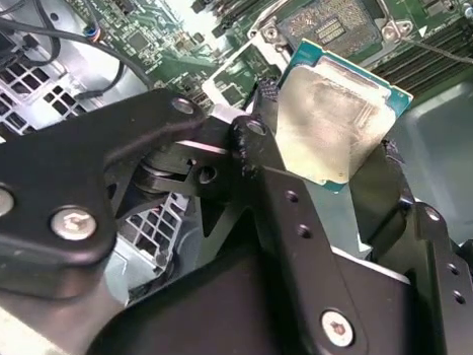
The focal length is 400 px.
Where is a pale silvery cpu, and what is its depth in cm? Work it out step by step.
Location: (332, 122)
Edge pixels: (277, 89), (375, 147)
Size in pixels = √((375 - 277)² + (147 - 89)²) = 114 px
Actual size ≈ 4.3 cm
Depth = focal length × actual size / size in pixels = 400 × 4.3 / 114 = 15.1 cm
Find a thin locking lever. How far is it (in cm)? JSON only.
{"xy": [452, 55], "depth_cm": 29.5}
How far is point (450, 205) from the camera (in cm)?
23.7
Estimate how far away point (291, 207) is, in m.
0.084
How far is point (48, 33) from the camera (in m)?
0.274
